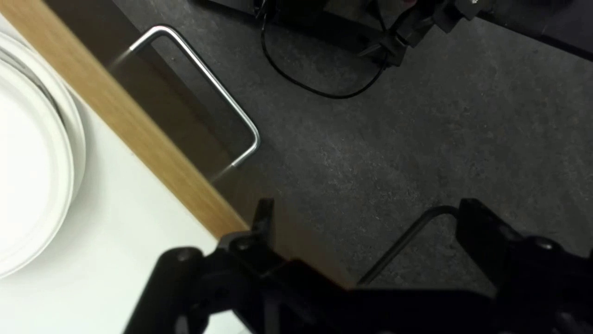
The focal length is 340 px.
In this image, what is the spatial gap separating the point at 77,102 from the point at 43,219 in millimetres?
96

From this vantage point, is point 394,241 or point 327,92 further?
point 394,241

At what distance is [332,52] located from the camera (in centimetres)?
91.6

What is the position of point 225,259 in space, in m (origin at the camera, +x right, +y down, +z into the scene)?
(-0.024, 0.030, 0.113)

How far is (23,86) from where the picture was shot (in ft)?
0.811

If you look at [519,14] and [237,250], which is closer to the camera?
[237,250]

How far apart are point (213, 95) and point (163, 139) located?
2.608 feet

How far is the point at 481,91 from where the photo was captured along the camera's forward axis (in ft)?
3.211

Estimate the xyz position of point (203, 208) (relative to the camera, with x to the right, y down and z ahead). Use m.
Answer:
(-0.048, 0.021, 0.174)

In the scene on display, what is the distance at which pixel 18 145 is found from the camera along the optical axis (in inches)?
10.21

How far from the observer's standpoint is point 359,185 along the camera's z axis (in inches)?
39.22

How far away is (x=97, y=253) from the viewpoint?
0.296m

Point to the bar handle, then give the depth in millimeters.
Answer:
[209,76], 220 millimeters

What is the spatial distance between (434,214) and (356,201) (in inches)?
9.65

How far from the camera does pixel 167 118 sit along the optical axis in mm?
186

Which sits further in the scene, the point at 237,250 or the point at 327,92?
the point at 327,92

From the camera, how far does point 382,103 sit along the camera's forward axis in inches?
37.71

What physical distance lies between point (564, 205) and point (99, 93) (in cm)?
132.4
